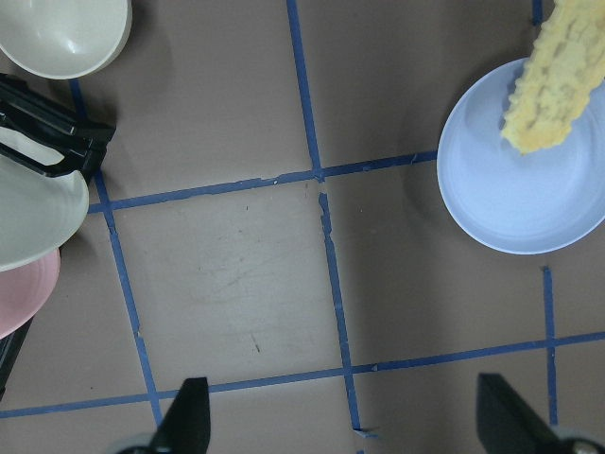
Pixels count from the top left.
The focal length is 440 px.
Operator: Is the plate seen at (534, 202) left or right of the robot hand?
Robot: right
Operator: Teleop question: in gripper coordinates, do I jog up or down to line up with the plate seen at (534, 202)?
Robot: up
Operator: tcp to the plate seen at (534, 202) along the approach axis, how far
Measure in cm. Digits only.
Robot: 32.1
